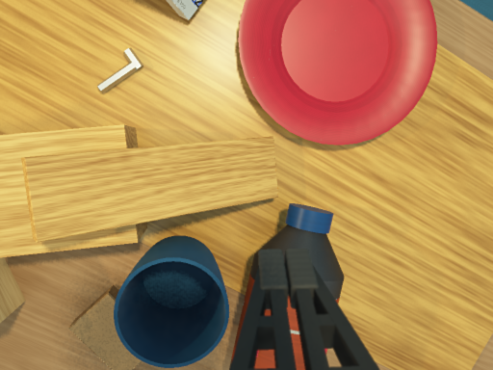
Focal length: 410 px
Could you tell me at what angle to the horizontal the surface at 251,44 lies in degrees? 14 degrees
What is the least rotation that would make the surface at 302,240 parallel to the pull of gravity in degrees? 50 degrees
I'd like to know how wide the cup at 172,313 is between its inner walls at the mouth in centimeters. 6cm
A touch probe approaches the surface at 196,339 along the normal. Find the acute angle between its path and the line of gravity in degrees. 88 degrees
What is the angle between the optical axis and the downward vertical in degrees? 8 degrees
